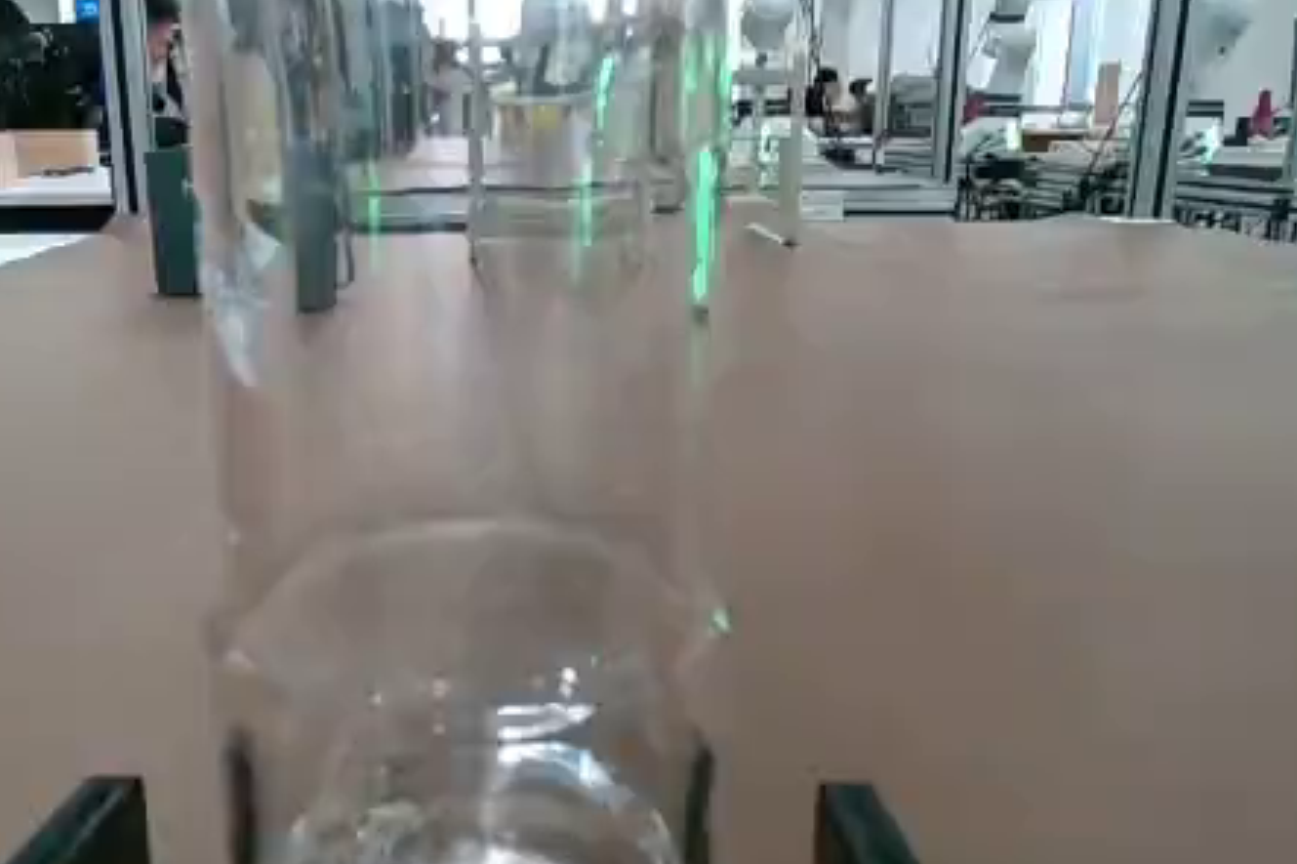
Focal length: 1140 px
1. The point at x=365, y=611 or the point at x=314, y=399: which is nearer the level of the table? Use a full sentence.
Of the point at x=365, y=611 and the point at x=314, y=399, the point at x=365, y=611 is lower.
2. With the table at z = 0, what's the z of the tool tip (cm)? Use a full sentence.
The fingertips are 3.4 centimetres off the table.
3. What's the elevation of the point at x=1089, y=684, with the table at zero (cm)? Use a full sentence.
Relative to the table, the height of the point at x=1089, y=684 is 0.0 centimetres.
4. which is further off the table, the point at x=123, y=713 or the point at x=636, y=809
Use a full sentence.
The one that's higher is the point at x=636, y=809.
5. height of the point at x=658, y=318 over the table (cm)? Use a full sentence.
Relative to the table, the height of the point at x=658, y=318 is 10.3 centimetres.
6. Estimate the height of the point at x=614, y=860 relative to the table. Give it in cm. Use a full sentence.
Relative to the table, the height of the point at x=614, y=860 is 4.3 centimetres.
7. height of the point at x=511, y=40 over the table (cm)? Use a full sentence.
Measured up from the table, the point at x=511, y=40 is at 13.0 centimetres.
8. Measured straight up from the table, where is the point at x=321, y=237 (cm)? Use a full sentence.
The point at x=321, y=237 is 11.2 centimetres above the table.
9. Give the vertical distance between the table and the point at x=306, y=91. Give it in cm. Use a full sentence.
Relative to the table, the height of the point at x=306, y=91 is 12.6 centimetres.
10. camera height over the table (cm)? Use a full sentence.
The camera is 12.4 centimetres above the table.
